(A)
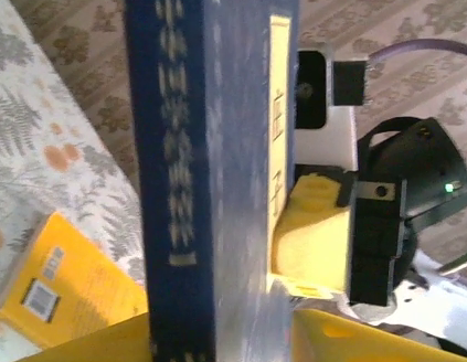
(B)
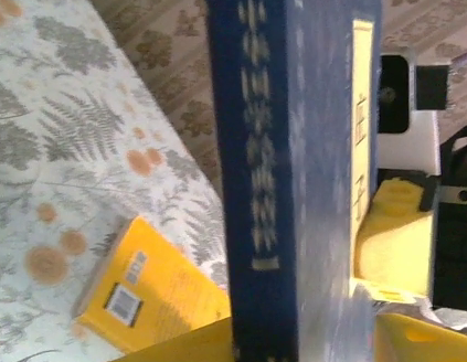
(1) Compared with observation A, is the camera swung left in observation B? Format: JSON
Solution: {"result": "yes"}
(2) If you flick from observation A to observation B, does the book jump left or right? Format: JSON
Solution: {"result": "right"}
